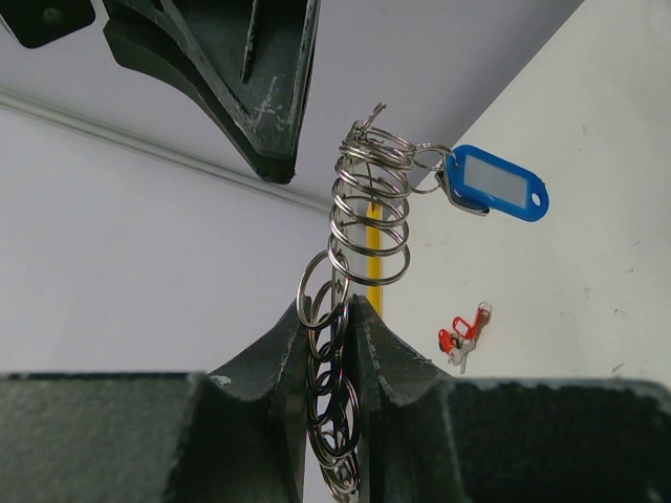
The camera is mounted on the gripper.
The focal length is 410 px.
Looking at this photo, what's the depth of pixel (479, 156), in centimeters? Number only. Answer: 16
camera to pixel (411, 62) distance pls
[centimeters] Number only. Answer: 71
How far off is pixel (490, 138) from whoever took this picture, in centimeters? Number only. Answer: 69
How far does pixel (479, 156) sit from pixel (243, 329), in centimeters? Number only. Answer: 70
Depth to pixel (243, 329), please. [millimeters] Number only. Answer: 790
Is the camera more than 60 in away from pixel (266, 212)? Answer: nope
